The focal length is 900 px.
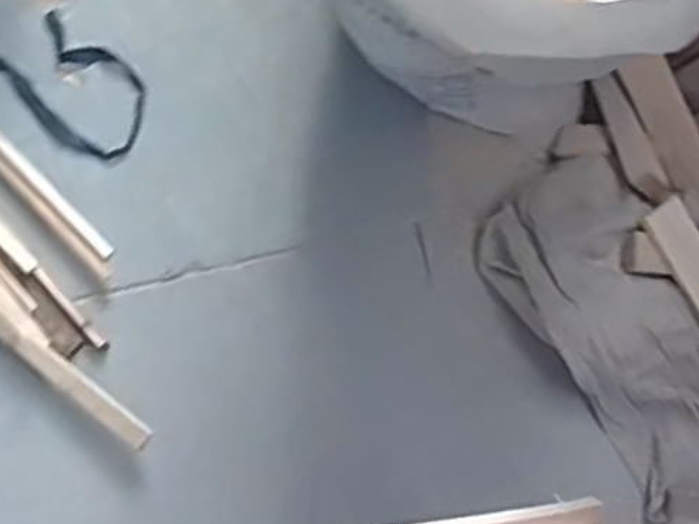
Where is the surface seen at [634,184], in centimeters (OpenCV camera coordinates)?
(43.7, -12.0, 135.0)

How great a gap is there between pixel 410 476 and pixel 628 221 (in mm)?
511

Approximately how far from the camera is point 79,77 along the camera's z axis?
160.9cm

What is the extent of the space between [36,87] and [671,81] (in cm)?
106.0

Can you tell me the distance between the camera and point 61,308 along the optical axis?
57.16 inches

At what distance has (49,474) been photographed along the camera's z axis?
137.1cm

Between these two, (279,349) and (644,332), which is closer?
(644,332)

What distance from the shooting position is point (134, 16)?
5.380ft

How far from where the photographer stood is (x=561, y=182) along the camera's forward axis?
141.8cm

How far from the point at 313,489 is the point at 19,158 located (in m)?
0.73

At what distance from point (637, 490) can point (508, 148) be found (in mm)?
572

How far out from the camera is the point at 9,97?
159.8 cm

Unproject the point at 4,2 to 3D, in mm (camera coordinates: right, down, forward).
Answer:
(-604, -458, 1667)

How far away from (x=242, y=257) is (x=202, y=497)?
1.255 ft

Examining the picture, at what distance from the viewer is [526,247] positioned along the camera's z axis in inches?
52.32

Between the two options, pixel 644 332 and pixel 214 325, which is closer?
pixel 644 332

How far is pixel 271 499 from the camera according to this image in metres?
1.38

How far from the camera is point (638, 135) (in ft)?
4.53

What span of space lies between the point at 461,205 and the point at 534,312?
0.26 meters

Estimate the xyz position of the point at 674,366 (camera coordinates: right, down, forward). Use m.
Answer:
(0.479, 0.155, 1.287)
